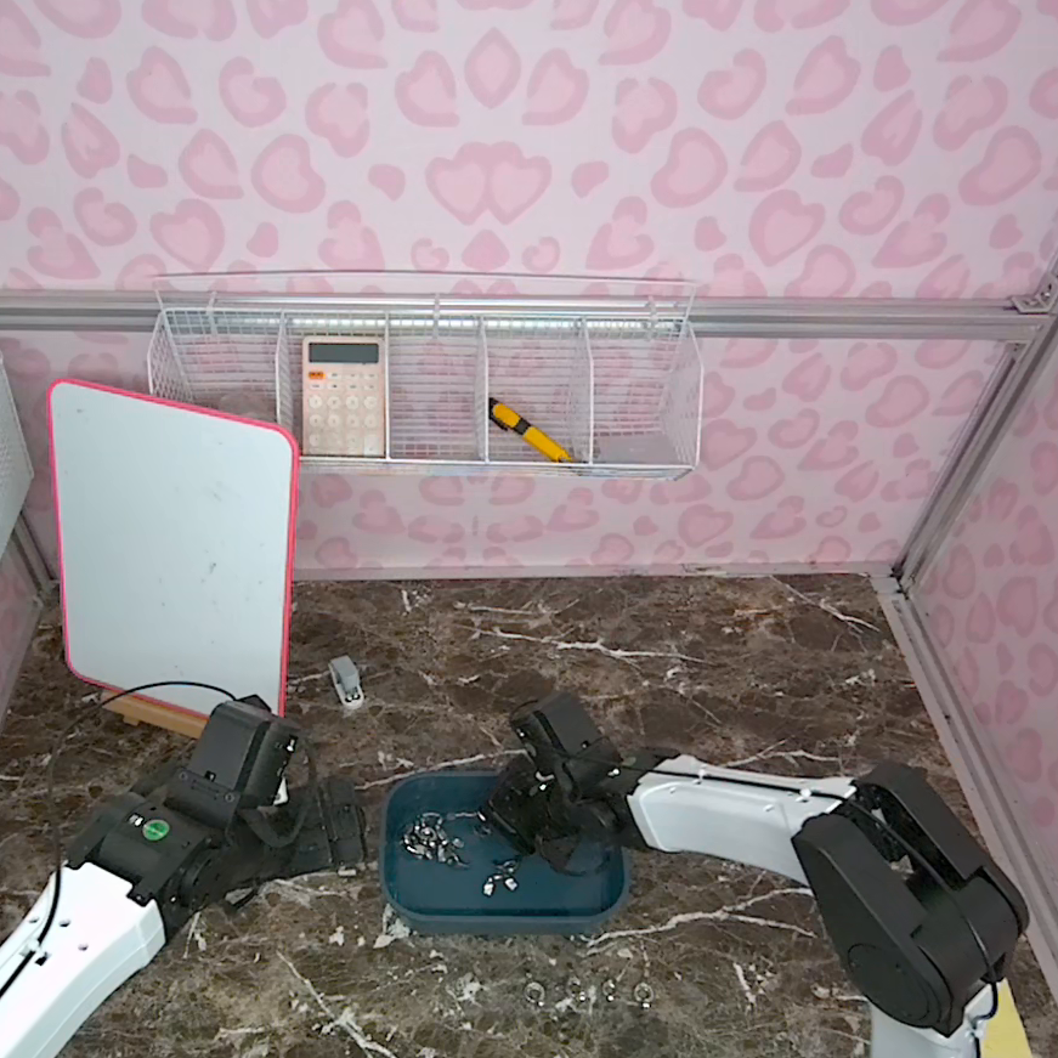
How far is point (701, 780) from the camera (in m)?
0.664
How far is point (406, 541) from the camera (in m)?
1.238
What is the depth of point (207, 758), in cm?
59.9
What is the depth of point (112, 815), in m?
0.552
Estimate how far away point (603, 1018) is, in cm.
86.2
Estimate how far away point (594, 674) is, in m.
1.129
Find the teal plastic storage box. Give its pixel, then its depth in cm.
(447, 866), 95.7 cm
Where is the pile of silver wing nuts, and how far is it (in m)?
(425, 837), 0.973 m
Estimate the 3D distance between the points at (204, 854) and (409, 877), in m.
0.425
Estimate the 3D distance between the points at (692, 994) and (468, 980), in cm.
21.6
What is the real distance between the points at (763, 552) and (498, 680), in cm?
43.7
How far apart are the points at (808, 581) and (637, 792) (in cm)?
67.3
